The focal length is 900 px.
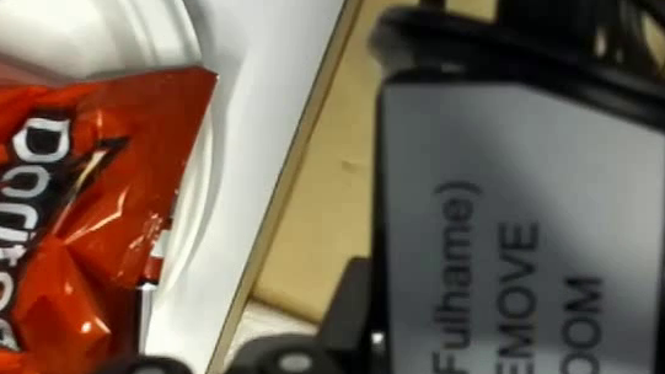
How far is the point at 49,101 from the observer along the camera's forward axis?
1.034ft

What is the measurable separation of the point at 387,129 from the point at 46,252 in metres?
0.205

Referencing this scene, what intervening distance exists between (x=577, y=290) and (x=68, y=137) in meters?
0.220

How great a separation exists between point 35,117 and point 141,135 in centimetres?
3.9

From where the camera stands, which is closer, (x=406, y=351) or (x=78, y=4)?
(x=406, y=351)

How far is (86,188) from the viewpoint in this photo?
0.306 metres

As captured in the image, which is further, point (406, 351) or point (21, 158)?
point (21, 158)

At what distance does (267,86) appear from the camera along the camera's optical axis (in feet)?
1.136

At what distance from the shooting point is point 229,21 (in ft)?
1.118

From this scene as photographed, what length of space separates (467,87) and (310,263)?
23.2 cm

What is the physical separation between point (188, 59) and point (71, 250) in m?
0.078

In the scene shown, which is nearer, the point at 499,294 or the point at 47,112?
the point at 499,294

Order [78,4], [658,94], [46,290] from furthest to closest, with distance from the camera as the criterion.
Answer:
[78,4] → [46,290] → [658,94]

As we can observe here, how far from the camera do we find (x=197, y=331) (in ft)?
1.192

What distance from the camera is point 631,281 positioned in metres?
0.130

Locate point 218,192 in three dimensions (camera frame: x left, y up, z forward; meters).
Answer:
(0.045, -0.002, 0.353)

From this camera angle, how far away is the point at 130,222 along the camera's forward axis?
310 mm

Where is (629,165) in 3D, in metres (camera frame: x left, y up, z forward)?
(-0.042, 0.003, 0.128)

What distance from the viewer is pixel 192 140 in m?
0.312

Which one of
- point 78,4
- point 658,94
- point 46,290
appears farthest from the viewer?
point 78,4

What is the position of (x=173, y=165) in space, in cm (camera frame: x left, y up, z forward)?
(5.4, 0.7, 31.1)

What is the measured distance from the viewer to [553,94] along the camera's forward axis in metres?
0.127
